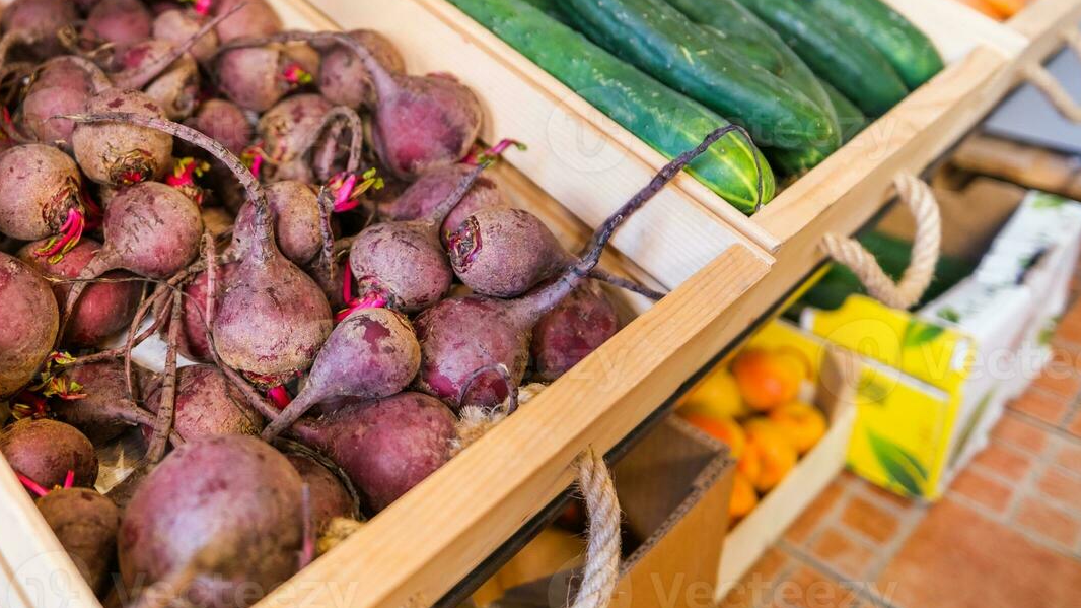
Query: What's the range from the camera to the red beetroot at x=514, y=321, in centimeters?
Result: 64.1 cm
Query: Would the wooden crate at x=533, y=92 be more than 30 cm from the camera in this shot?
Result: yes
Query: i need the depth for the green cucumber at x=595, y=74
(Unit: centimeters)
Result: 76.3 cm
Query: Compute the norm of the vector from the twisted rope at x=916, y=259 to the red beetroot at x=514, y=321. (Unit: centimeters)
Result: 32.9 cm
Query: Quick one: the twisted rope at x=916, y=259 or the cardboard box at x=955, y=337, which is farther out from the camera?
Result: the cardboard box
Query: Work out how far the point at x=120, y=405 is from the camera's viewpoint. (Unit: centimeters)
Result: 62.1 cm
